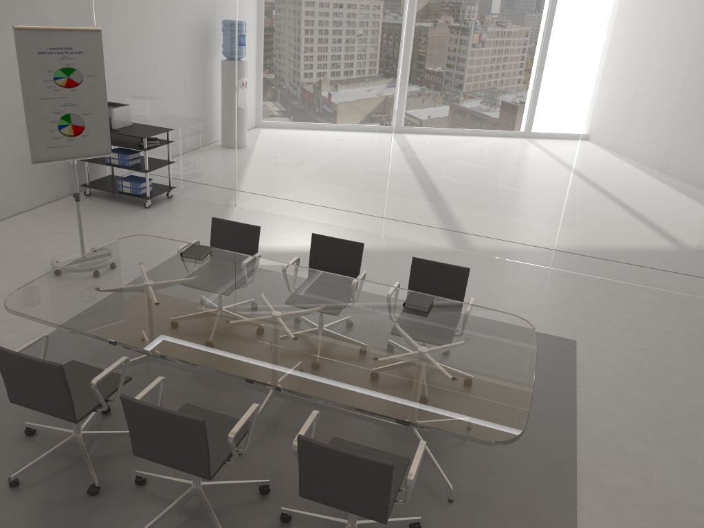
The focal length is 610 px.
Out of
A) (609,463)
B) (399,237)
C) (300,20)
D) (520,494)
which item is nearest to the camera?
(520,494)

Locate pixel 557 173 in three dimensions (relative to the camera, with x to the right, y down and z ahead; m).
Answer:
(2.07, -0.91, 6.14)

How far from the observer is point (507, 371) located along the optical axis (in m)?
3.28

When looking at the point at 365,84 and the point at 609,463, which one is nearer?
the point at 609,463

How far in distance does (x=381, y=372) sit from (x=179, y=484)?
3.98 feet

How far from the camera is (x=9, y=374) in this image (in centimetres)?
306

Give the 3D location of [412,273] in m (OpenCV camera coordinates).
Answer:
(0.44, 0.07, 4.44)

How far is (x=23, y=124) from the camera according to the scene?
6538mm

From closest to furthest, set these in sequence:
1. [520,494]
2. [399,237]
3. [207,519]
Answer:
[207,519], [520,494], [399,237]

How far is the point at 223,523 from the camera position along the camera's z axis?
3.10 meters

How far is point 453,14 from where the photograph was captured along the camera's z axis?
591cm

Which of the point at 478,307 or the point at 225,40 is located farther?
the point at 225,40

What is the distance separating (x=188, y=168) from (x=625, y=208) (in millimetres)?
5002

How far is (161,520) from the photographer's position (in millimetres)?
3003

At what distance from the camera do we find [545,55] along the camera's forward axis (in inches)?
227

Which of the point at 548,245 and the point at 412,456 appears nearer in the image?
the point at 412,456

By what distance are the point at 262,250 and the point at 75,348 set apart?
2.32 m

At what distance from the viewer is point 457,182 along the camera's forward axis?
650 cm

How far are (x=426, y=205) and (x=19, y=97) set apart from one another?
4.47 meters

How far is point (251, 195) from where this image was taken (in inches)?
290

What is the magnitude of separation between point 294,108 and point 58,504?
478cm

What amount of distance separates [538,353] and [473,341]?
1573 mm

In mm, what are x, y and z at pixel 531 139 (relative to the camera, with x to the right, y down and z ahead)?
(1792, -1241, 6099)
